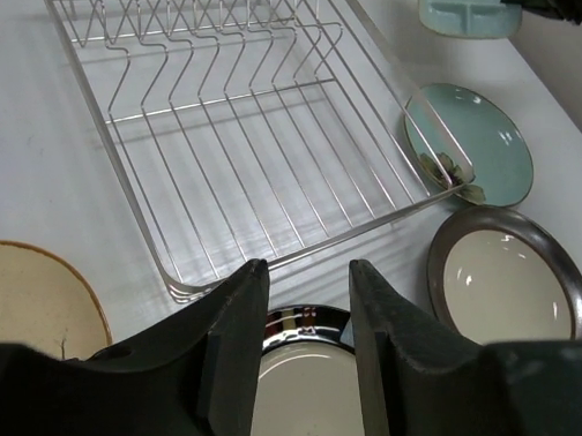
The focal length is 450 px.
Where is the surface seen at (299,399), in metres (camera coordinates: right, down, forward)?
(0.008, 0.155, 0.385)

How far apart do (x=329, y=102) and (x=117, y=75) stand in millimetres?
247

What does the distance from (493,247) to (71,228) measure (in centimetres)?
44.6

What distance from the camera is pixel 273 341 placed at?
396 mm

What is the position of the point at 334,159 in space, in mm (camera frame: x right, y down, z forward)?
(51, -68, 529)

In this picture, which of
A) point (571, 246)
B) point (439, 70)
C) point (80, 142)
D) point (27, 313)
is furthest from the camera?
point (439, 70)

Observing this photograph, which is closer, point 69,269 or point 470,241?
point 69,269

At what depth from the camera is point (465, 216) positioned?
50.6cm

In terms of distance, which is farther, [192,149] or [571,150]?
[571,150]

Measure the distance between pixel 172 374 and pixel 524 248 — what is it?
21.62 inches

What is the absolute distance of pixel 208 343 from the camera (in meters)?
0.083

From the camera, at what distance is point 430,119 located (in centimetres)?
58.9

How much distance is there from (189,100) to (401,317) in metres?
0.467

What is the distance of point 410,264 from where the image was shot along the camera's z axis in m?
0.491

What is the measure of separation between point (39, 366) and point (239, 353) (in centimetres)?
7.1

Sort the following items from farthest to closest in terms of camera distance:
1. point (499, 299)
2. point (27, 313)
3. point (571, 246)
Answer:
point (571, 246) → point (499, 299) → point (27, 313)

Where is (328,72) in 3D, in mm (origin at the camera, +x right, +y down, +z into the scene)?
(50, -194, 596)

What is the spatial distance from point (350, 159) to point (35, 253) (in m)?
0.333

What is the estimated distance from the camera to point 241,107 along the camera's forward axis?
1.729ft

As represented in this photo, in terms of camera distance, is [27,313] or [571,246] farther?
[571,246]

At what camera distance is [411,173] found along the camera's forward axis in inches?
21.73

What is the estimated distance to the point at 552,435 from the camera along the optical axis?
29 mm

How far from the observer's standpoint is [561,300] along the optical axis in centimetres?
50.5
